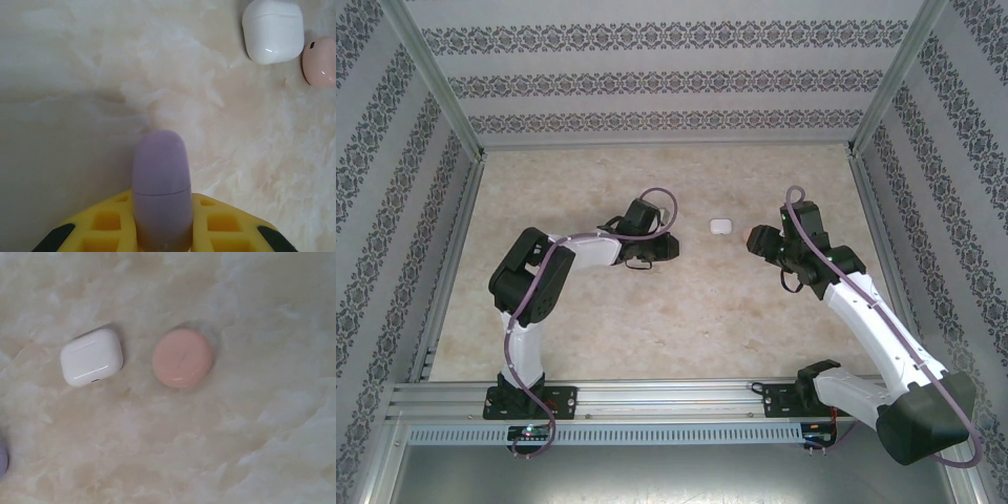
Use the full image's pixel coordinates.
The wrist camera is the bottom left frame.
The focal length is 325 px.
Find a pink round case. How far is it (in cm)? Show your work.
Pixel: (183, 357)
Opposite edges: (163, 383), (201, 334)
Apparent size = √((201 - 163)² + (383 - 334)²) = 62 px
Real size ≈ 4.8 cm
Depth = focal length × real size / apparent size = 325 × 4.8 / 62 = 25.2 cm
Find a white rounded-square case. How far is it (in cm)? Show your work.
Pixel: (92, 357)
Opposite edges: (62, 369), (120, 345)
Apparent size = √((120 - 62)² + (369 - 345)²) = 63 px
Real size ≈ 5.9 cm
Depth = focal length × real size / apparent size = 325 × 5.9 / 63 = 30.4 cm
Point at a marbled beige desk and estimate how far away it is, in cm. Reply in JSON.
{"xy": [285, 446], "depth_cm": 23.5}
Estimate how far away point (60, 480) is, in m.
0.302
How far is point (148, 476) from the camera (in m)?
0.271
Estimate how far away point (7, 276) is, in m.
0.377
